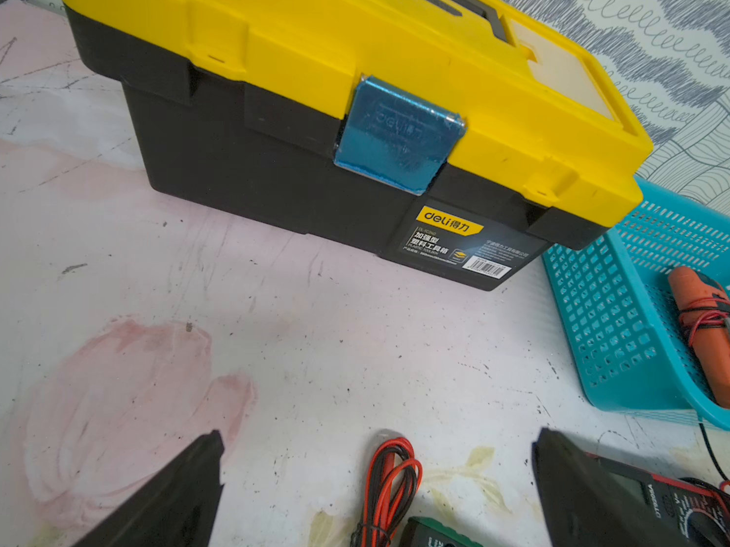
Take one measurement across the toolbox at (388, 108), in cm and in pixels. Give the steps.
Actual size ≈ 33.9 cm
Edges: (67, 11), (636, 184)
Apparent size = √((636 - 67)² + (184 - 11)²) = 595 px
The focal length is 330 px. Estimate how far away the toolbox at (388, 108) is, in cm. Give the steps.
Distance from the camera = focal length × actual size / apparent size = 330 × 33.9 / 595 = 18.8 cm
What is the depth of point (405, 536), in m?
0.202
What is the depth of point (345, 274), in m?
0.298
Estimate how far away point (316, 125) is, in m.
0.194
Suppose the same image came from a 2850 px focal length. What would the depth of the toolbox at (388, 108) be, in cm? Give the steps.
Distance from the camera = focal length × actual size / apparent size = 2850 × 33.9 / 595 = 162.4 cm
